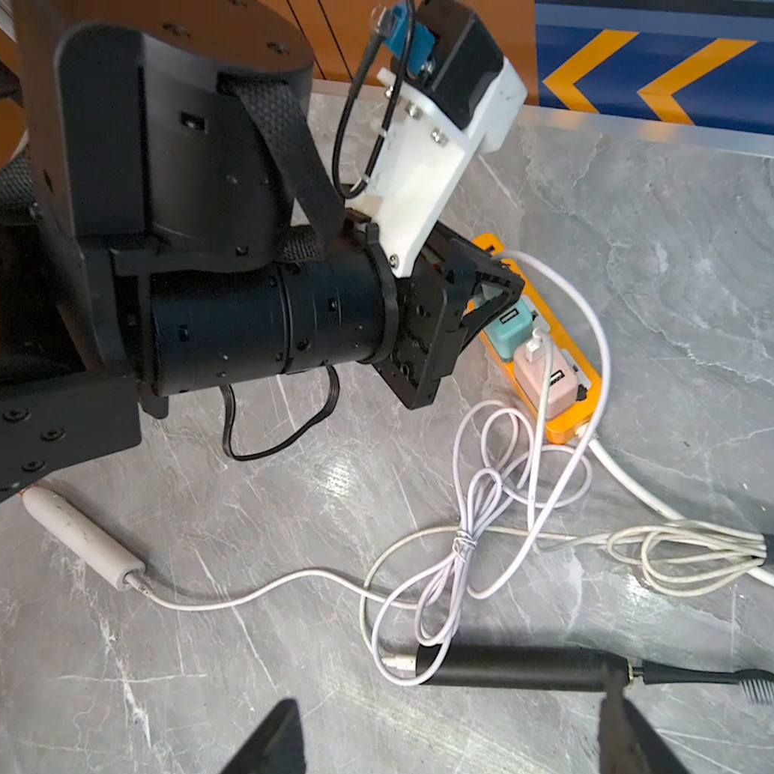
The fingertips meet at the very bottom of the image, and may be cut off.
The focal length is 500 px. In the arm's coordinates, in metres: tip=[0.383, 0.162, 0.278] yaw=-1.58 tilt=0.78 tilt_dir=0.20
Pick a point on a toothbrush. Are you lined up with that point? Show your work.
Toothbrush: at (515, 668)
Where the gripper would land if lowered straight down: (535, 637)
Error right in the picture ≈ -0.013 m
Error up in the picture ≈ -0.017 m
Picture right, in the arm's axes = (cos(yaw), sin(yaw)) = (cos(-1.58), sin(-1.58)) = (-0.009, -1.000)
Picture up, in the arm's axes = (-sin(yaw), cos(yaw)) = (1.000, -0.009)
Move = error right × picture right + error up × picture up = -0.013 × (-0.009, -1.000) + (-0.017) × (1.000, -0.009) = (-0.017, 0.013) m
Target = tip + move = (0.383, 0.162) + (-0.017, 0.013) = (0.366, 0.175) m
Length of the move = √((-0.017)² + 0.013²) = 0.021 m
Lined up (within 0.02 m)? 0.021 ≥ 0.02, so no
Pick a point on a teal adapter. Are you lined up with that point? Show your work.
Teal adapter: at (504, 327)
Where the gripper would land if lowered straight down: (535, 637)
Error right in the picture ≈ -0.009 m
Error up in the picture ≈ 0.178 m
Picture right, in the arm's axes = (cos(yaw), sin(yaw)) = (cos(-1.58), sin(-1.58)) = (-0.009, -1.000)
Picture up, in the arm's axes = (-sin(yaw), cos(yaw)) = (1.000, -0.009)
Move = error right × picture right + error up × picture up = -0.009 × (-0.009, -1.000) + 0.178 × (1.000, -0.009) = (0.178, 0.007) m
Target = tip + move = (0.383, 0.162) + (0.178, 0.007) = (0.561, 0.169) m
Length of the move = √(0.178² + 0.007²) = 0.178 m
Lined up (within 0.02 m)? 0.178 ≥ 0.02, so no
